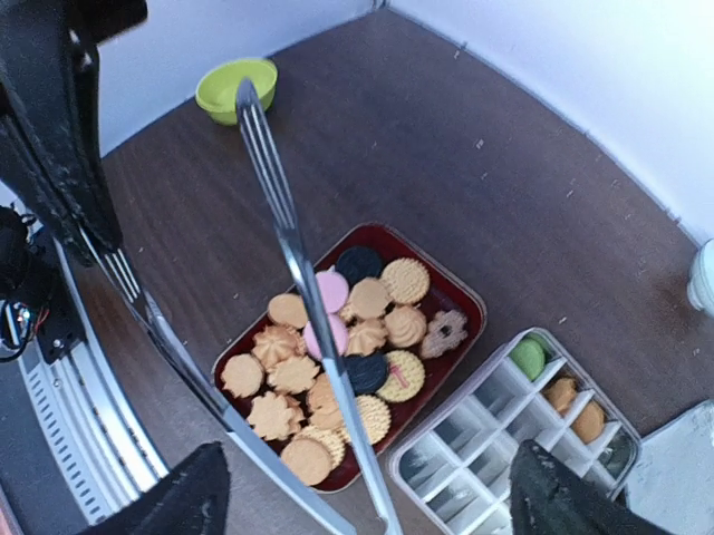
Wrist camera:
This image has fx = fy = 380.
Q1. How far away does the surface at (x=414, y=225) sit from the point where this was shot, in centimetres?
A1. 41.9

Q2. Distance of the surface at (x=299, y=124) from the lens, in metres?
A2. 0.484

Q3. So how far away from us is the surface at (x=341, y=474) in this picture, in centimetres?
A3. 29.8

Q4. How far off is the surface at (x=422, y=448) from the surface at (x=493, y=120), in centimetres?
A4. 44.0

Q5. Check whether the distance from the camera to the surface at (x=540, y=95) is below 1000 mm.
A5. Yep.

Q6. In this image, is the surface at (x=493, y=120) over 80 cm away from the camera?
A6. Nope.

